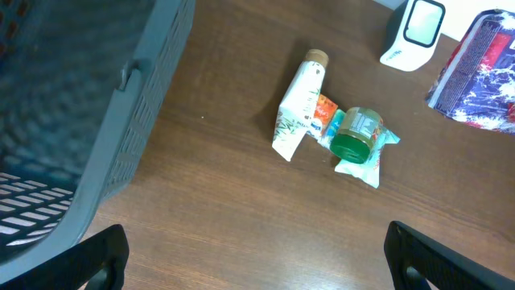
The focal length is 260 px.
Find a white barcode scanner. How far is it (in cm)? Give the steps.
Location: (415, 20)
Endpoints: (387, 28), (437, 40)
Span in the image = √((437 − 387)² + (40 − 28)²) = 51 px
Real span ≈ 10.0 cm
Distance = focal length × real span / span in the image = 260 × 10.0 / 51 = 51.0 cm
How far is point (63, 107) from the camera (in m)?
0.401
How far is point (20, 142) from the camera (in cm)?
38.2
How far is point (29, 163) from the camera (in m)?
0.380
